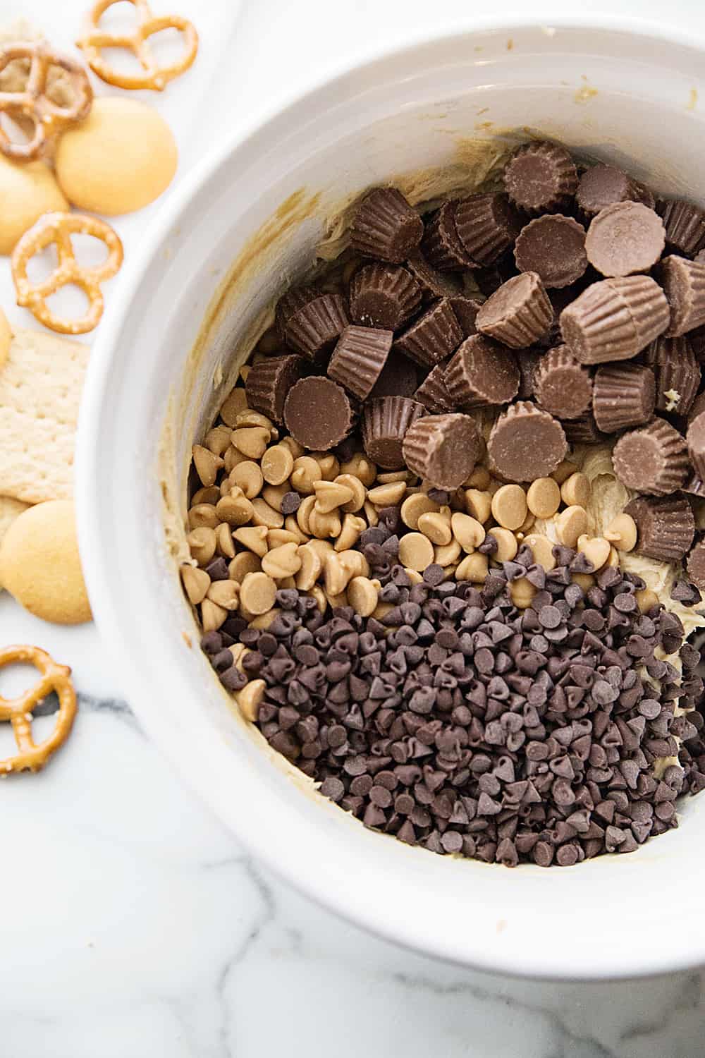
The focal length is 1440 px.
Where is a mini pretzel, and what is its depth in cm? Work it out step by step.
Location: (65, 268)
Opposite edges: (55, 330), (74, 213)
Apparent size = √((74 - 55)² + (330 - 213)²) = 119 px
Physical size ≈ 3.9 cm
Depth = focal length · physical size / apparent size = 1440 · 3.9 / 119 = 47.2 cm
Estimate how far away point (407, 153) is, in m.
0.422
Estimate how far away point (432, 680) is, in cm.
41.8
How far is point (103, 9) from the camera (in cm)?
47.8
